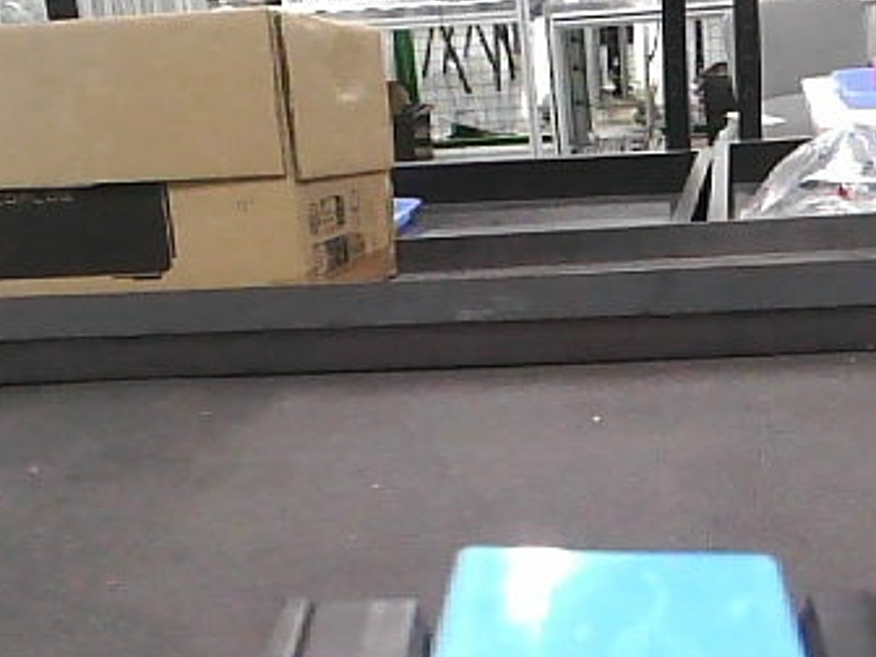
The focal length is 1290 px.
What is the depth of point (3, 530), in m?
0.82
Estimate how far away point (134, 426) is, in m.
0.97
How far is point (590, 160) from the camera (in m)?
1.80
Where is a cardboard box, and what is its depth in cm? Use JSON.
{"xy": [181, 149], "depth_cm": 101.2}
